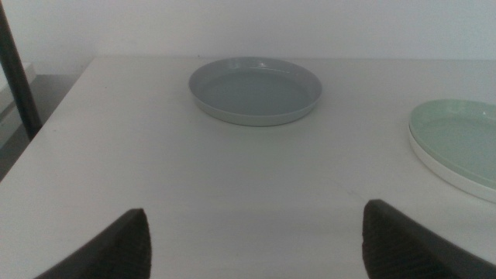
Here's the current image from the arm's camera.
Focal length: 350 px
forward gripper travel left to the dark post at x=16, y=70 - 29 centimeters
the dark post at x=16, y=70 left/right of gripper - left
